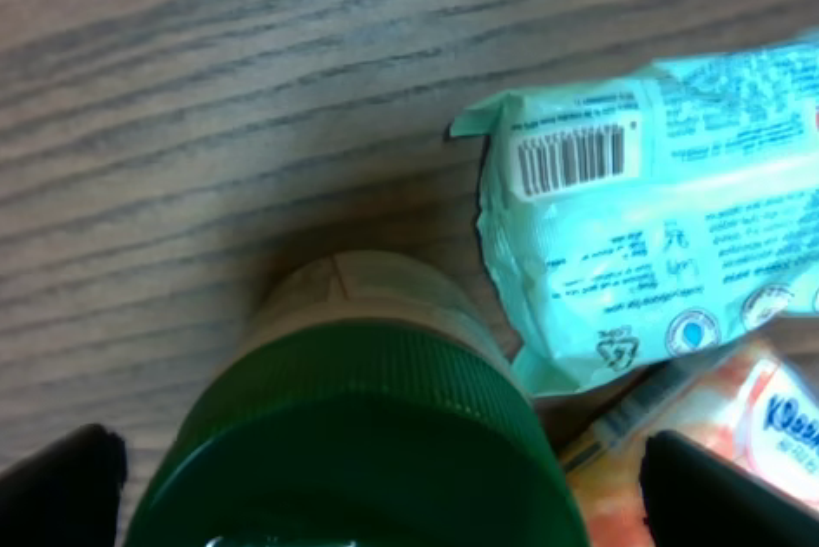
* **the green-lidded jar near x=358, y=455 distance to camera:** 68 mm
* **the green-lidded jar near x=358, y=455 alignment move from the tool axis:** 4 mm to the left / 20 mm up
